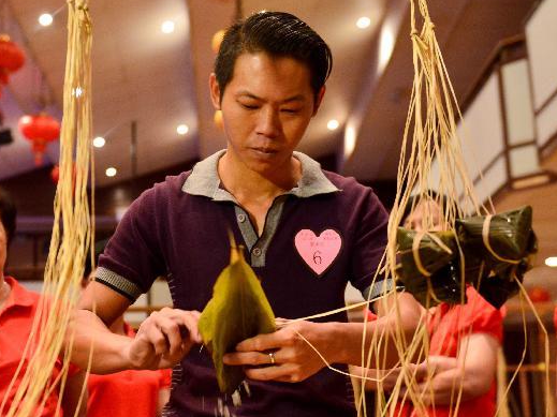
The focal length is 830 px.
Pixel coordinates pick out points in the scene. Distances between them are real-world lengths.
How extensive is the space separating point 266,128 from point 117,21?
735cm

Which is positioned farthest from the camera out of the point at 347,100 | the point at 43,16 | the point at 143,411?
the point at 347,100

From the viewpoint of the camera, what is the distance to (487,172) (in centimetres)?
809

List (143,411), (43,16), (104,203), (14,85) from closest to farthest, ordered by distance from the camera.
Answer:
(143,411) → (43,16) → (14,85) → (104,203)

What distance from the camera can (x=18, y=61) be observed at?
563 cm

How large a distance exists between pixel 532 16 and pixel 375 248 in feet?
19.6

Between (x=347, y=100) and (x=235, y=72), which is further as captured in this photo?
(x=347, y=100)

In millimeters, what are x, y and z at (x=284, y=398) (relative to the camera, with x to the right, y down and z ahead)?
(9, 267, 1165)

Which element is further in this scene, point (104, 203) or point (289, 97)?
point (104, 203)

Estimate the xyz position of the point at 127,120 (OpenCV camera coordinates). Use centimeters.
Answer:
(-195, -113, 1068)

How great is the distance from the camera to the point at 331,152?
522 inches

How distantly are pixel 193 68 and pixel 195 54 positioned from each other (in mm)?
893

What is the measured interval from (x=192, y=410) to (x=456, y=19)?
7.51m

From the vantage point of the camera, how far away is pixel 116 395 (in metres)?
2.26

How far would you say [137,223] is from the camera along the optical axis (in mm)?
1269

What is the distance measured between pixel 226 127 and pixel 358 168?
431 inches

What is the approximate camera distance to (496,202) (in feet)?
26.1

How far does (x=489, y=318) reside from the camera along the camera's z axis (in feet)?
7.13

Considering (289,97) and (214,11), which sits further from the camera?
(214,11)

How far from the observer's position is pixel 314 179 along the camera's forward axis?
4.21 ft

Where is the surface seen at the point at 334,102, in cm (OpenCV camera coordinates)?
(72, -138, 1102)

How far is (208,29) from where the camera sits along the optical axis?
8430 millimetres

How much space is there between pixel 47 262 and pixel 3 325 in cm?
106
